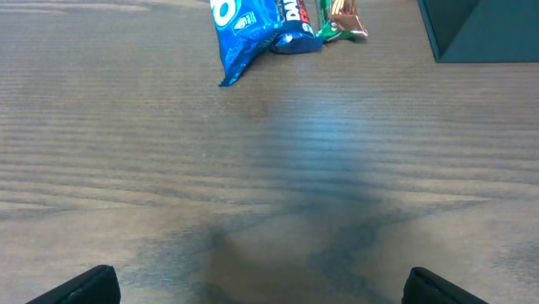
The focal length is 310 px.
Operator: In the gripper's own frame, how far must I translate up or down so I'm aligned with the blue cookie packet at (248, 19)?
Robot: Up 7.3 cm
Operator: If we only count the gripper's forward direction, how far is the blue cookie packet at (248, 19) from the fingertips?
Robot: 14.8 cm
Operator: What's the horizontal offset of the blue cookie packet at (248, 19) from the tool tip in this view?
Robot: Left 0.6 cm
